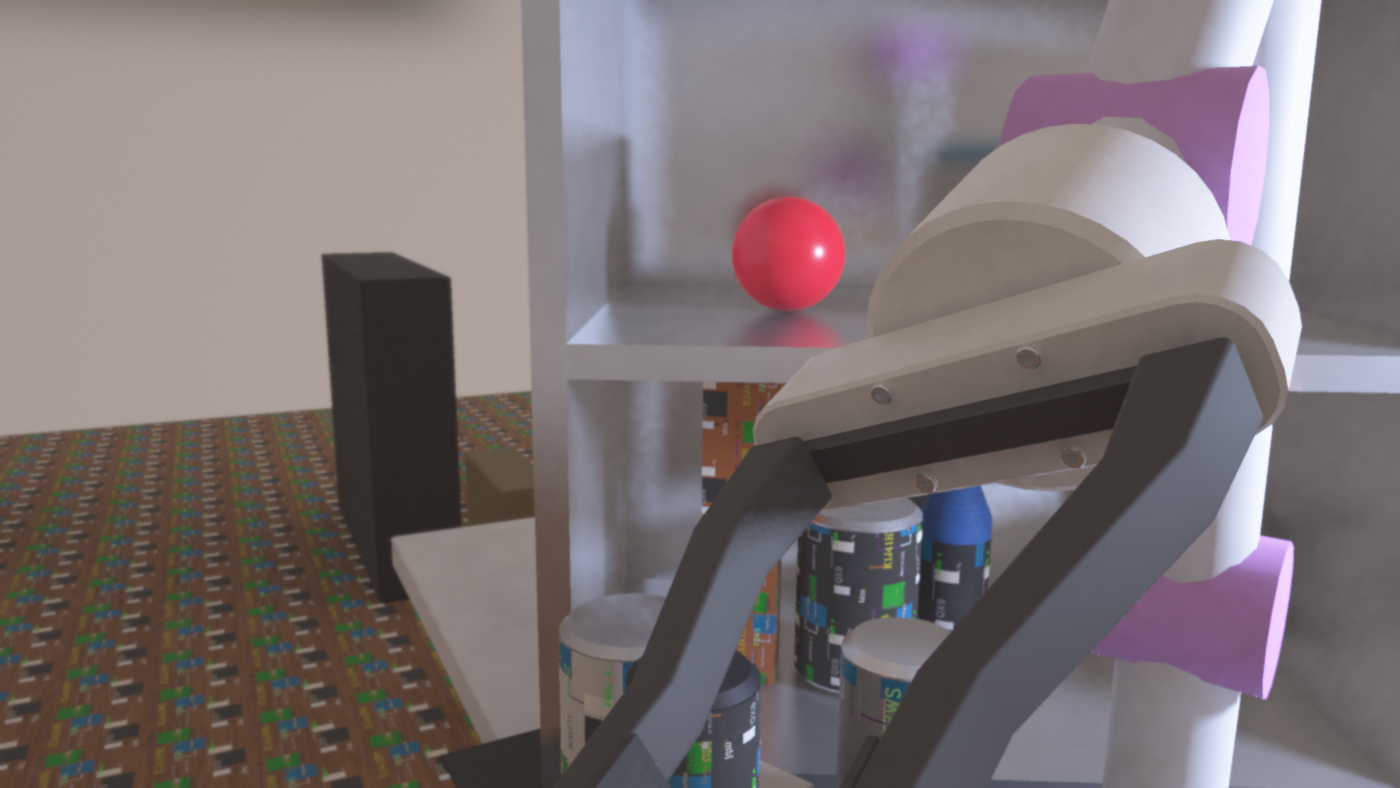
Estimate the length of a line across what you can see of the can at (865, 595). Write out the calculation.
Physical size ~ 7.2 cm
Edge pixels: (796, 594), (917, 597)
Size in pixels = sqrt((917 - 796)**2 + (597 - 594)**2) = 121 px
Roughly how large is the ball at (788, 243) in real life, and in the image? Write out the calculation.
Physical size ~ 6.4 cm
Edge pixels: (788, 197), (788, 310)
Size in pixels = 310 - 197 = 113 px
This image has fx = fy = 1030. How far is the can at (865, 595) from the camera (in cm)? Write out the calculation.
Distance from the camera = focal length * physical size / size in pixels = 1030 * 7.2 / 121 = 61.3 cm
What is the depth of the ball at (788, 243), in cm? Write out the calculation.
Distance from the camera = focal length * physical size / size in pixels = 1030 * 6.4 / 113 = 58.3 cm
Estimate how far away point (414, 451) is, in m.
2.586
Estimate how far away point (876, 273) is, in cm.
73.2
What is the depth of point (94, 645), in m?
2.389
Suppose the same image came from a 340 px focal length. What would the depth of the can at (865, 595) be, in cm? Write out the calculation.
Distance from the camera = focal length * physical size / size in pixels = 340 * 7.2 / 121 = 20.2 cm
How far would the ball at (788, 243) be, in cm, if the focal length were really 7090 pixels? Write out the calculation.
Distance from the camera = focal length * physical size / size in pixels = 7090 * 6.4 / 113 = 401.6 cm
